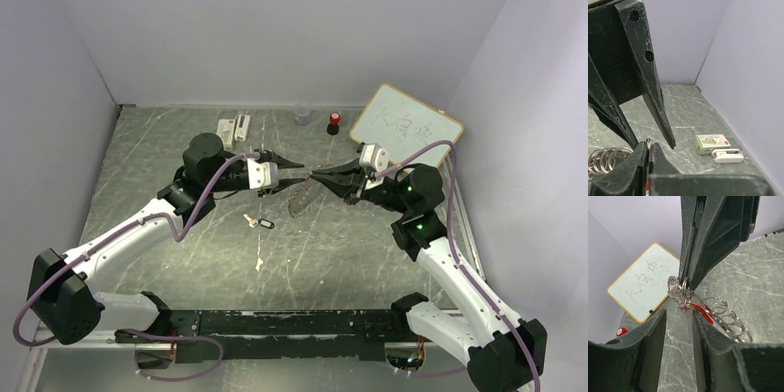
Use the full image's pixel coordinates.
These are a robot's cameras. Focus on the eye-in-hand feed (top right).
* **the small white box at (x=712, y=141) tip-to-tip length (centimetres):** 12.0
